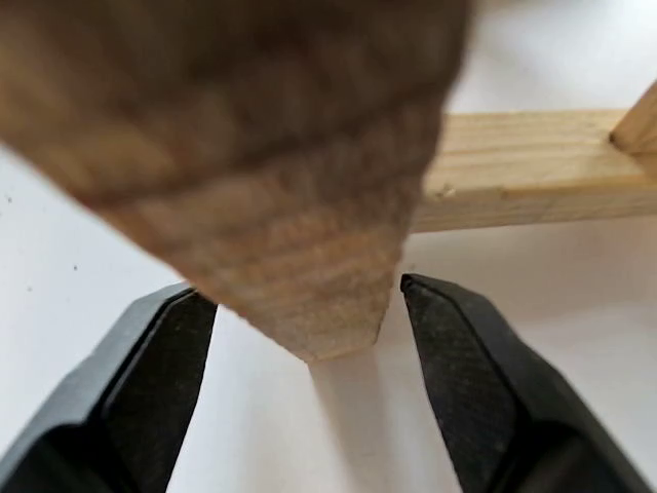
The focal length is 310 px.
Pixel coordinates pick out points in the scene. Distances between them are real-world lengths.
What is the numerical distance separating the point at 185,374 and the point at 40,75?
2.59 inches

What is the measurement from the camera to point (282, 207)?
0.046m

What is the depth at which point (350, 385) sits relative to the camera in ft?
0.360

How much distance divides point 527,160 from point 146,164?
0.342 feet

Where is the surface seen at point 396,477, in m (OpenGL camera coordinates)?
(0.024, -0.068, -0.100)

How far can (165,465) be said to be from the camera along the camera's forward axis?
0.222 feet

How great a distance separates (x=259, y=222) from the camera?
48 mm

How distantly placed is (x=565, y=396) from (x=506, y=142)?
3.05 inches

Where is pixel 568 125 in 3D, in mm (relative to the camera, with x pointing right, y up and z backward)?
(83, 46, -104)

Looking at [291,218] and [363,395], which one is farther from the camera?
[363,395]

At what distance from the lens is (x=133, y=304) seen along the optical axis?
0.071 meters

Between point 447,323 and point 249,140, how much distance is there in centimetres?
5.9

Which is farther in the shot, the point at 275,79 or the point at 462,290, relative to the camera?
the point at 462,290

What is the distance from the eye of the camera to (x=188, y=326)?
77 mm

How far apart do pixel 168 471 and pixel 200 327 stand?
0.108 feet

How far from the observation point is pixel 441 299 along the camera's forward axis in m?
0.075

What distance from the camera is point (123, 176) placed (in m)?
0.037

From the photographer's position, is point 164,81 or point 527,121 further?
point 527,121

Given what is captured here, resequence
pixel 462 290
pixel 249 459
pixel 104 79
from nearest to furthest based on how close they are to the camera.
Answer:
1. pixel 104 79
2. pixel 462 290
3. pixel 249 459

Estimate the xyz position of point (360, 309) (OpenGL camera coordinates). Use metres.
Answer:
(0.009, -0.011, -0.074)

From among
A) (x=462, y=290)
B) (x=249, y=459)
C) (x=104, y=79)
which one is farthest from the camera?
(x=249, y=459)

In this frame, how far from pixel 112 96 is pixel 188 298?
54 mm

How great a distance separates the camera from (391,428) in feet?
0.343
